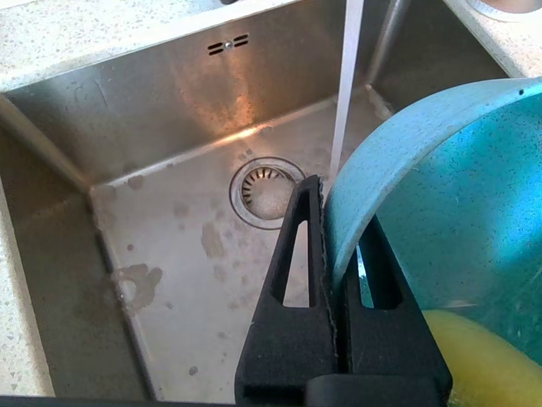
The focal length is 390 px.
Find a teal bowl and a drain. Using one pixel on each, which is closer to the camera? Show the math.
Teal bowl: pixel (509, 174), depth ≈ 14.2 cm
Drain: pixel (265, 179), depth ≈ 57.7 cm
Comparison: 14.2 < 57.7
Closer to the camera: teal bowl
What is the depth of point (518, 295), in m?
0.15
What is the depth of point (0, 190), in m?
0.32
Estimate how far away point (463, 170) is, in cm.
14.4
